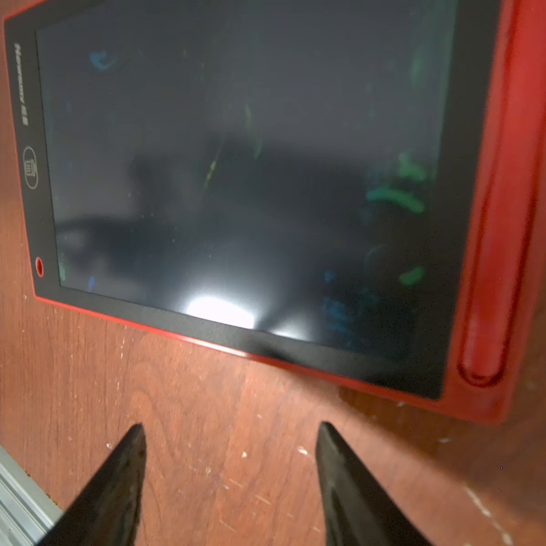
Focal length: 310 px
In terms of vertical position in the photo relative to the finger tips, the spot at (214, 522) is further down.
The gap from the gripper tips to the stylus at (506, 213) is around 9.4cm.
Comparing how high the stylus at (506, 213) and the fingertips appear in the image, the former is higher.
